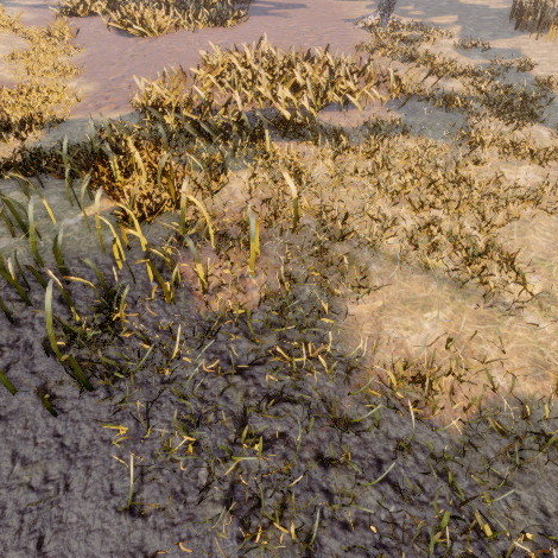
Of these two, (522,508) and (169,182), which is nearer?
(522,508)

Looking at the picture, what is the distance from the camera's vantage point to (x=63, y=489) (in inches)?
136

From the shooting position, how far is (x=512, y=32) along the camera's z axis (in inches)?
613

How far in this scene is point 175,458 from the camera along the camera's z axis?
143 inches

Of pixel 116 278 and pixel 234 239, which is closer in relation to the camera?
pixel 116 278

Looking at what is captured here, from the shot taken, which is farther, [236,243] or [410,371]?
[236,243]

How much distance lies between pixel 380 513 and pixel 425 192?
220 inches

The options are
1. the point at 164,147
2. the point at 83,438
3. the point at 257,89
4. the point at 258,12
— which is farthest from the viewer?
the point at 258,12

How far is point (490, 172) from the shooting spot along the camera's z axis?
7.62 metres

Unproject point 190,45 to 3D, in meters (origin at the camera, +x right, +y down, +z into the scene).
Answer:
(-3.56, -9.45, 14.97)

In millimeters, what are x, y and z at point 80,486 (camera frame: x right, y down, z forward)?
(-1751, 1817, 3480)

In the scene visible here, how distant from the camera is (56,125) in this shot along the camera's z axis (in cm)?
971

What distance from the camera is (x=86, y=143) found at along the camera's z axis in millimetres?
8632

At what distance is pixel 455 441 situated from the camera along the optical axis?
374 cm

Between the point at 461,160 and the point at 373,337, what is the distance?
5.02m

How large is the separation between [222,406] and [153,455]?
2.50 ft

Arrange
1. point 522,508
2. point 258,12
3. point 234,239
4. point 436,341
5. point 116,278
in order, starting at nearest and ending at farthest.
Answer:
point 522,508
point 436,341
point 116,278
point 234,239
point 258,12

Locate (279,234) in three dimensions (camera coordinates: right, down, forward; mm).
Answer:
(14, -716, 5973)

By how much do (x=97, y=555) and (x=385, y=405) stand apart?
2.82 meters

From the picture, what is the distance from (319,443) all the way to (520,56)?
1593 cm

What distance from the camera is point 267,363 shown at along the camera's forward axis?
161 inches

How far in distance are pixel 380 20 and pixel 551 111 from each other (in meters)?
11.0

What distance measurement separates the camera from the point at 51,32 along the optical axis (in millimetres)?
17261
